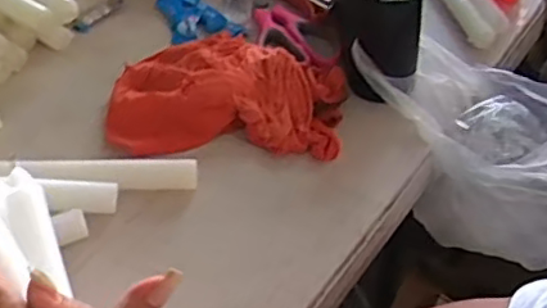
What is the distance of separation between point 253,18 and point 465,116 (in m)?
0.23

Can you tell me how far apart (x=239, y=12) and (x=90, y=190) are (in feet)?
0.92

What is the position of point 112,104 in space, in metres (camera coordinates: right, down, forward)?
(-0.135, -0.042, 0.604)

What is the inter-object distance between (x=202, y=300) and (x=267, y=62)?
22.0cm

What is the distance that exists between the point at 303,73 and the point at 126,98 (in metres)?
0.15

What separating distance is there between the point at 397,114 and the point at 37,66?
334 mm

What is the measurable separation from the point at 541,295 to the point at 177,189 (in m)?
0.28

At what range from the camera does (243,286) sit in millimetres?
510

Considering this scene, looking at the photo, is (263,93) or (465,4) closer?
(263,93)

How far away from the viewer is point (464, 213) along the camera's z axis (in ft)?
2.15

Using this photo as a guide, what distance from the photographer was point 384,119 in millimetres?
612

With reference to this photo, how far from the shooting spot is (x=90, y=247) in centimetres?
51.7

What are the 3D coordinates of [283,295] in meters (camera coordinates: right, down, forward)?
(0.007, 0.099, 0.505)

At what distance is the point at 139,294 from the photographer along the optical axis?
35.6 centimetres

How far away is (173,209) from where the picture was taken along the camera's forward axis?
1.785 ft

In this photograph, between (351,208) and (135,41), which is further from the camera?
(135,41)

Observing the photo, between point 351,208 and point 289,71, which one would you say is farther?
point 289,71

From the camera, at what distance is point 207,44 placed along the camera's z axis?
64.3cm

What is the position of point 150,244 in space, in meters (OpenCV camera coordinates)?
(-0.088, 0.065, 0.524)

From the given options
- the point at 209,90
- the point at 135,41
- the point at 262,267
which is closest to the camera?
the point at 262,267

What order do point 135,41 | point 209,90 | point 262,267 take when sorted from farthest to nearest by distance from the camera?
point 135,41 → point 209,90 → point 262,267

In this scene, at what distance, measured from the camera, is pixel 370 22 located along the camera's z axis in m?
0.69

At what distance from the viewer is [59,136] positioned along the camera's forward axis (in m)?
0.58
